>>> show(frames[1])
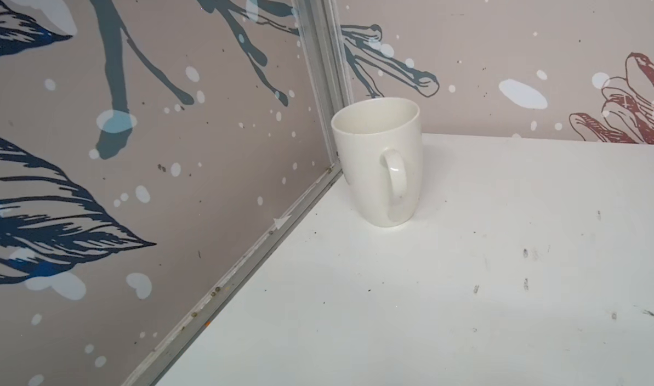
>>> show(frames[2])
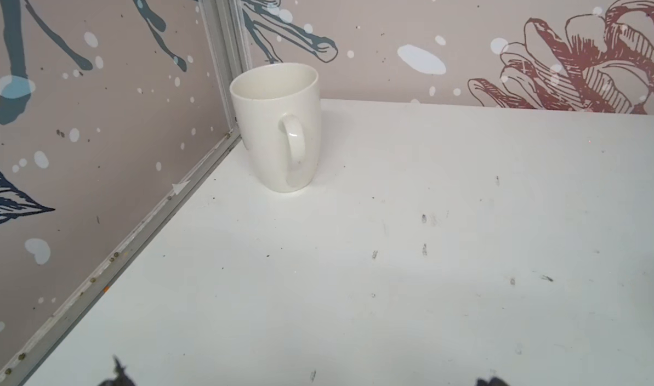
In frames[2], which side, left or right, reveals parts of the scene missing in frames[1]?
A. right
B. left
A

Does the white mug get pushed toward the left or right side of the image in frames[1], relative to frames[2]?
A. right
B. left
A

